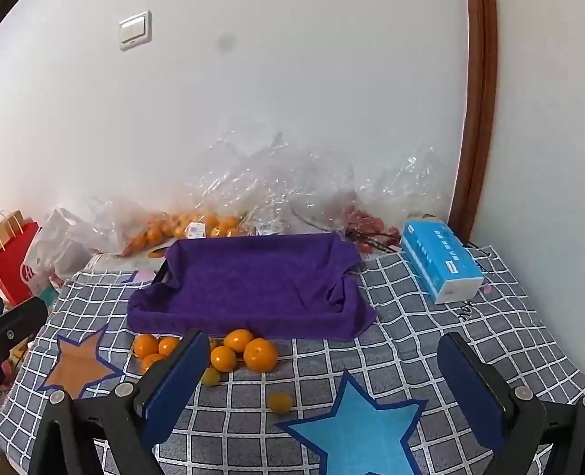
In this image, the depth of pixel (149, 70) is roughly 48.5cm.
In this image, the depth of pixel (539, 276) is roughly 36.8cm.
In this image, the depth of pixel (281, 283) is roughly 45.3cm.
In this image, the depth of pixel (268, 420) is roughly 25.8cm.
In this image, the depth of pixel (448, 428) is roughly 21.3cm.
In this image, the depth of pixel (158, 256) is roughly 55.0cm.
